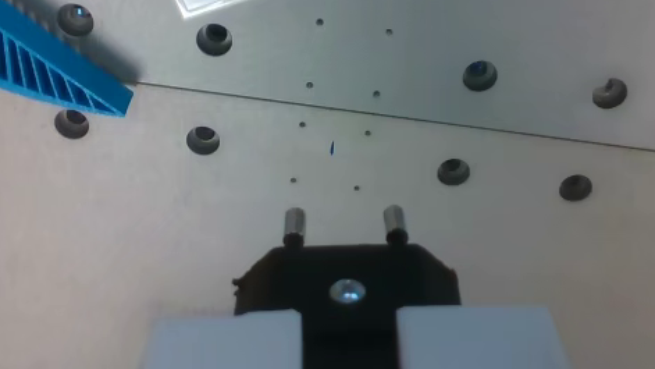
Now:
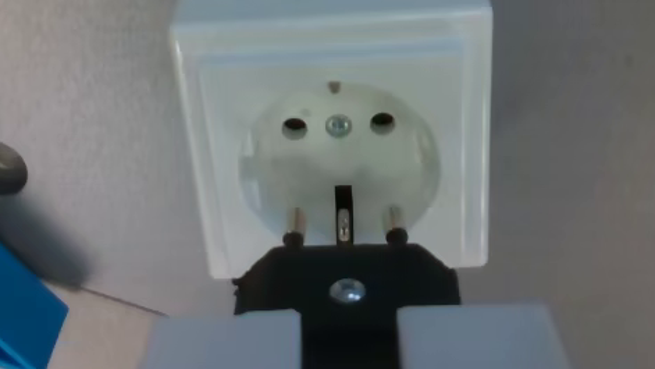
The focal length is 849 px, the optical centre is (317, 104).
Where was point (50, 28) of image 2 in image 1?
out of view
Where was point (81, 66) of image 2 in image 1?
out of view
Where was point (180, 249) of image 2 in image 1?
[182, 45]
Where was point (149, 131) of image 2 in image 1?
out of view
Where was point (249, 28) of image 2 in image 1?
out of view
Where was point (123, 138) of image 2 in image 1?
out of view
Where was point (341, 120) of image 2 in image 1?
out of view
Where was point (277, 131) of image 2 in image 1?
out of view
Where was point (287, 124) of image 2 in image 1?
out of view
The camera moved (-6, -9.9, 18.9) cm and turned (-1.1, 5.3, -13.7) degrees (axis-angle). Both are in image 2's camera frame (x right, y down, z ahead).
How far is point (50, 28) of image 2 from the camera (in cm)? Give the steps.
In image 1: out of view, so can't triangulate
Estimated depth ≈ 20.6 cm
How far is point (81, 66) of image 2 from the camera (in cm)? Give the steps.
In image 1: out of view, so can't triangulate
Estimated depth ≈ 21.1 cm
